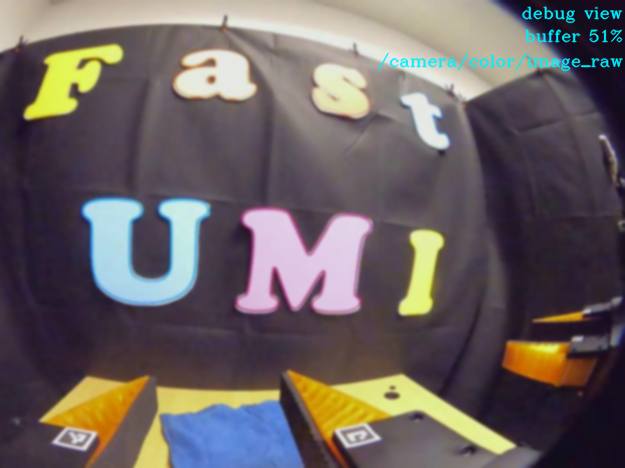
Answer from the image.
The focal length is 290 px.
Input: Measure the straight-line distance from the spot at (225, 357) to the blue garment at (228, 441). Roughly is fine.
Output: Roughly 319 mm in a straight line.
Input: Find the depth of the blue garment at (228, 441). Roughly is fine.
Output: About 451 mm.
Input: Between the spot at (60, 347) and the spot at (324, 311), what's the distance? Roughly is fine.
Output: Around 826 mm, point to point.
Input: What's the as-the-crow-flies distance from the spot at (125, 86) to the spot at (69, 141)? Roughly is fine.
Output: About 245 mm.
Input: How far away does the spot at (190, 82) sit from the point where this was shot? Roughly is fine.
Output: Looks like 643 mm.
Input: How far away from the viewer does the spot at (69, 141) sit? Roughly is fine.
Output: The camera is 511 mm from the spot at (69, 141).
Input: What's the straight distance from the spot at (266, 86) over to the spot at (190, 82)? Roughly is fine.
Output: ~215 mm
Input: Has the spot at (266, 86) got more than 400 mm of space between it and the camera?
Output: Yes
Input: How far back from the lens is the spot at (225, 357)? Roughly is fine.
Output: 736 mm from the camera.
